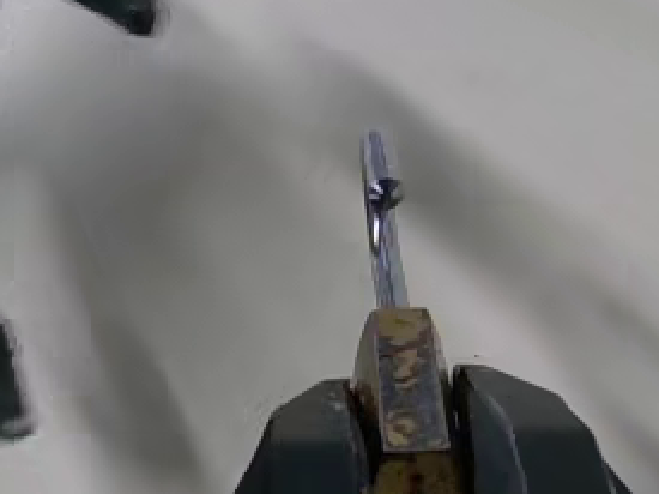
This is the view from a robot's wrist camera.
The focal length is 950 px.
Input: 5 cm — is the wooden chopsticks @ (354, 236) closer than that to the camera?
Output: I can't see the wooden chopsticks here.
